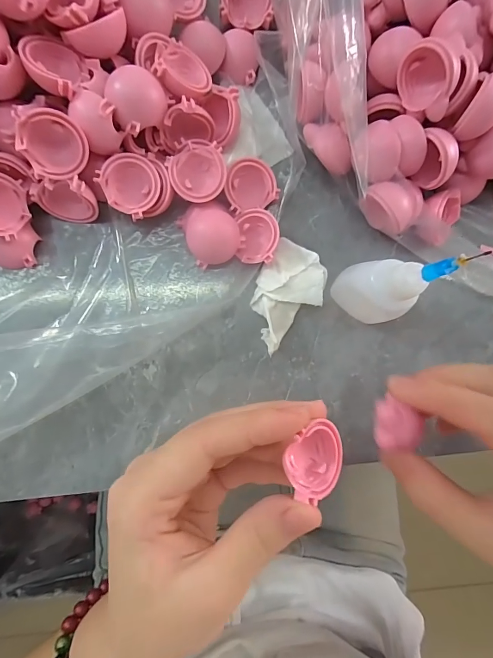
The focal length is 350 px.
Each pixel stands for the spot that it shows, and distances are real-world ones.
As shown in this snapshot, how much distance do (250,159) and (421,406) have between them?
6.03 inches

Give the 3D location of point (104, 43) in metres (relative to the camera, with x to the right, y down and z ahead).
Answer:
(-0.068, -0.137, 0.170)

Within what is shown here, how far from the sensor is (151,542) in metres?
0.134

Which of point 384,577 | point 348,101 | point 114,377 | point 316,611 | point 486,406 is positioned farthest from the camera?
point 384,577

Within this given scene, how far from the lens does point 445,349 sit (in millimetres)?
217

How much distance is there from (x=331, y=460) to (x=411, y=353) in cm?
10.3

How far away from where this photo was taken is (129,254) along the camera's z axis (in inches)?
7.97

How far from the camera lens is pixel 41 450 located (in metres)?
0.194

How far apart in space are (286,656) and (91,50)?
399mm

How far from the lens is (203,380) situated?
0.670ft

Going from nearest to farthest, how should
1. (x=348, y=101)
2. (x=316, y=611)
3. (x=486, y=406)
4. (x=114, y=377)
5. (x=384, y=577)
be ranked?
(x=486, y=406), (x=348, y=101), (x=114, y=377), (x=316, y=611), (x=384, y=577)

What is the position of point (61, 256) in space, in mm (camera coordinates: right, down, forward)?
(-104, -41, 200)

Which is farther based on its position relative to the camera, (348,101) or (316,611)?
(316,611)

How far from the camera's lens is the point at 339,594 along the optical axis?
318mm

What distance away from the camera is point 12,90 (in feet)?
0.544

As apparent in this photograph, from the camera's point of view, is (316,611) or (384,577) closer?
(316,611)

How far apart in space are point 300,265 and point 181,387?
9.8 centimetres

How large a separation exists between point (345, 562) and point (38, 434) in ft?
1.019

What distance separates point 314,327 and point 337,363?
0.025 metres

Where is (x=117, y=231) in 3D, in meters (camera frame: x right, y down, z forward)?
(-0.074, -0.056, 0.203)

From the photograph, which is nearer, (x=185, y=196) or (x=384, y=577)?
(x=185, y=196)

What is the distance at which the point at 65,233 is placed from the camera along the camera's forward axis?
0.660 ft

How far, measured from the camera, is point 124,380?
19.9 centimetres
